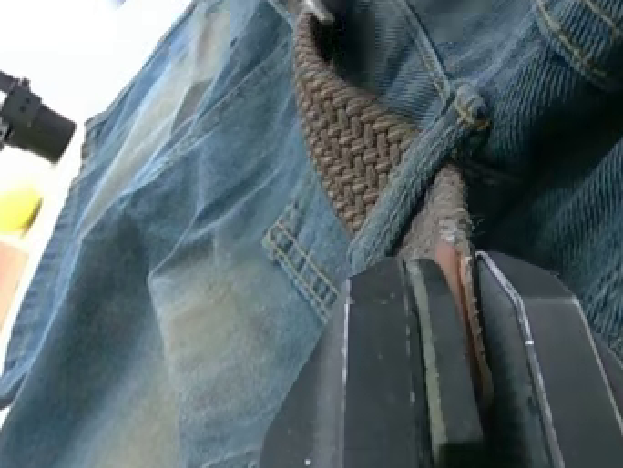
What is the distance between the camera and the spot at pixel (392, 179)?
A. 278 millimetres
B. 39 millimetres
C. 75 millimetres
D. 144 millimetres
D.
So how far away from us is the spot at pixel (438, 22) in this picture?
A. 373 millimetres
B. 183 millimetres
B.
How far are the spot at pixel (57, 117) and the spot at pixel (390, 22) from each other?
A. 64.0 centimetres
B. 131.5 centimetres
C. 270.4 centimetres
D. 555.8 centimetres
A.
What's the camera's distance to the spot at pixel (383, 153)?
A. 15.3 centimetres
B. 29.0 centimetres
A.
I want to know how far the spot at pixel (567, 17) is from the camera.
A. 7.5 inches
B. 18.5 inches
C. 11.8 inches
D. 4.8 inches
D.
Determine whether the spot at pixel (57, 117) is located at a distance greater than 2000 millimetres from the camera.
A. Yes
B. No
B.
